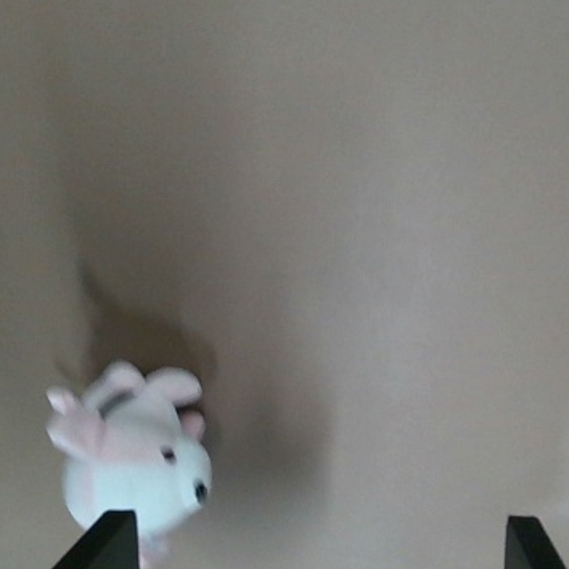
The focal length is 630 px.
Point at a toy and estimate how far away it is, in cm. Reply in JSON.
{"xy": [137, 457], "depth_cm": 47.7}
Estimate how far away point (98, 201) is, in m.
0.508
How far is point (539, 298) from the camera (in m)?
0.539
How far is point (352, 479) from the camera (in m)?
0.671
